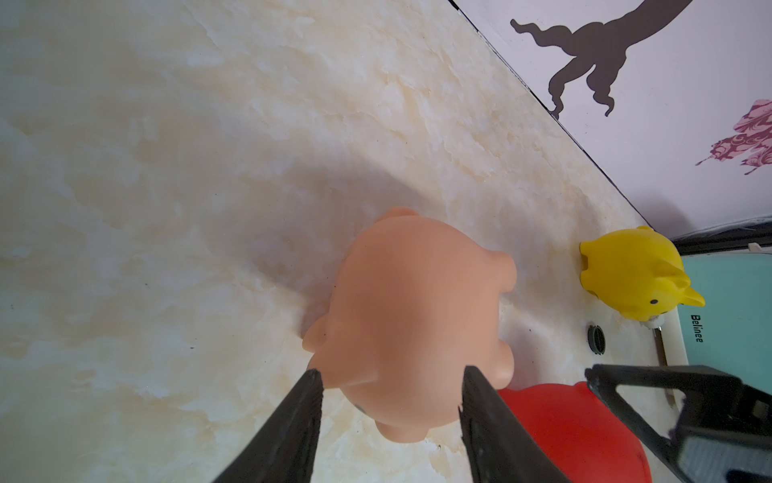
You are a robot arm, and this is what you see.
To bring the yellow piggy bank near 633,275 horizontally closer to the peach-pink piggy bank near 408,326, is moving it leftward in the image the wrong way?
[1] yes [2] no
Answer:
[2]
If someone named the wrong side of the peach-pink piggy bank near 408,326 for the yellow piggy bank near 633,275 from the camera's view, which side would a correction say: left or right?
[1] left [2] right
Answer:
[2]
